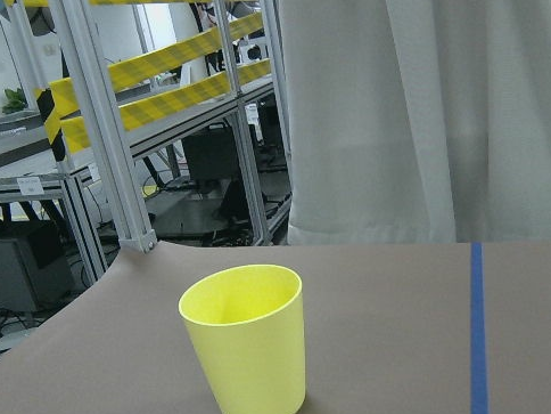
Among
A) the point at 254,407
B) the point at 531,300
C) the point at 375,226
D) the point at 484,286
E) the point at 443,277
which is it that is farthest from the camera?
the point at 375,226

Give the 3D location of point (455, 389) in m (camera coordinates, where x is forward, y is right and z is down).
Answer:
(0.349, 0.122, 0.123)

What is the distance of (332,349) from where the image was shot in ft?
1.379

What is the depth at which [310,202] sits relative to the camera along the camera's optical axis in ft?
3.777

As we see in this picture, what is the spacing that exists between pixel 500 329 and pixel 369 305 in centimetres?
11.5

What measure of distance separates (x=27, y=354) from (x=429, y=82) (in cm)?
74.9

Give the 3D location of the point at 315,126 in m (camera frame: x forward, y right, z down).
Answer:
(1.102, 0.084, -0.167)

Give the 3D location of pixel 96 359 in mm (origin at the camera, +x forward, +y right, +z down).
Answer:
(470, -160, 137)

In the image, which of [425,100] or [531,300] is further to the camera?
[425,100]

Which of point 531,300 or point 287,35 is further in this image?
point 287,35

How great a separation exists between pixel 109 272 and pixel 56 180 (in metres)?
0.863

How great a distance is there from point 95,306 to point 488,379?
40.9 cm

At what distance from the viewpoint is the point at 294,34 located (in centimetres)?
103.6

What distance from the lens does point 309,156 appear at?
1.120 metres

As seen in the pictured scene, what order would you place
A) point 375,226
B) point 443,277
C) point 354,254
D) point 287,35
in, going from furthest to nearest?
point 375,226 → point 287,35 → point 354,254 → point 443,277

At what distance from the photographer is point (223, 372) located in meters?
0.331

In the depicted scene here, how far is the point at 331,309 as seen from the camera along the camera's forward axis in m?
0.483

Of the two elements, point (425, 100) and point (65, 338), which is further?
point (425, 100)

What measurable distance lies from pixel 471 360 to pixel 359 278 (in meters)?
0.169

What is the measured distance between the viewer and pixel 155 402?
1.303 feet

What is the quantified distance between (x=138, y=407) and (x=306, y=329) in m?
0.153

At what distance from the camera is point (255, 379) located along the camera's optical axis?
0.329 meters

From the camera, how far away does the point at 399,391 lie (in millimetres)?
357
